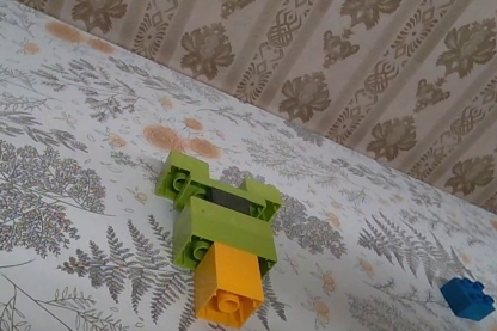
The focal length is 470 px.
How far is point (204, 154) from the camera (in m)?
0.435
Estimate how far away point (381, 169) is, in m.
0.597
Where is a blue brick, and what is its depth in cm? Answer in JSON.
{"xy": [464, 294], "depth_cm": 41.6}
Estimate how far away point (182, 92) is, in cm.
51.0
